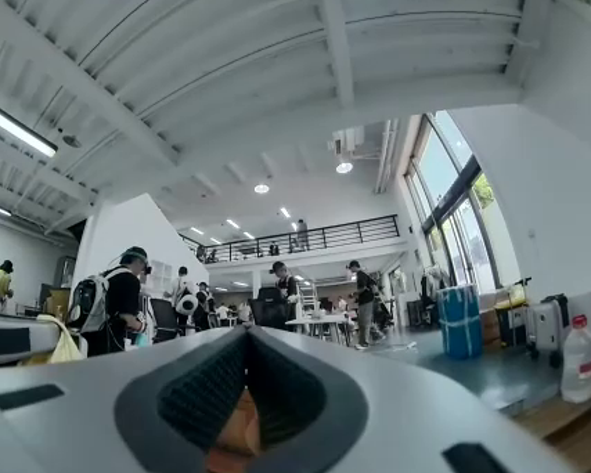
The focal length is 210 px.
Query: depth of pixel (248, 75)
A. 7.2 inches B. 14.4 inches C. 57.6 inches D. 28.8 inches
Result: C
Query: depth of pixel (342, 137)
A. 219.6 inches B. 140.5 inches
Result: A
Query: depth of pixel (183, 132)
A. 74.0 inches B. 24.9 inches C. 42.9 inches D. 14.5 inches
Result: A
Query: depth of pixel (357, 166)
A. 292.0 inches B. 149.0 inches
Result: A
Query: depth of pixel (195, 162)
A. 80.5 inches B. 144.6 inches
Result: A
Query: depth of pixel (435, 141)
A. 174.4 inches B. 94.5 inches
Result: A
